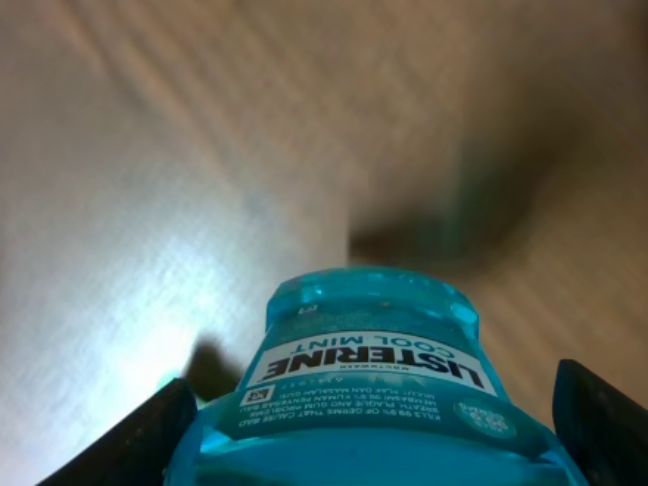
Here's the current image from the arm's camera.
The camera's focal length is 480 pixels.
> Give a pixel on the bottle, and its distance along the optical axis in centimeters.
(x=368, y=371), 8.7 centimetres
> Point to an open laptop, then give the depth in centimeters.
I can't see the open laptop here.
